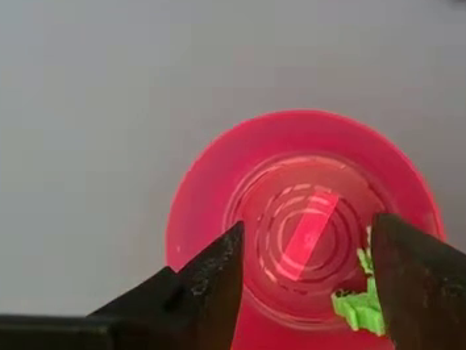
Which horizontal direction does the pink bowl at (195,187) take toward the green trinket at (360,304) in this image, right or left?
Answer:
right
Should the pink bowl at (195,187) go down or up in the frame in order to reach the green trinket at (360,304)?
Answer:
down
If the gripper were moved 78 mm forward, would its fingertips pass beyond the green trinket at (360,304)? Return a boolean.
Answer:
true
Would a 40 mm advance of the gripper push its fingertips past the spot where they're even with the pink bowl at (195,187)? Return a boolean.
Answer:
false
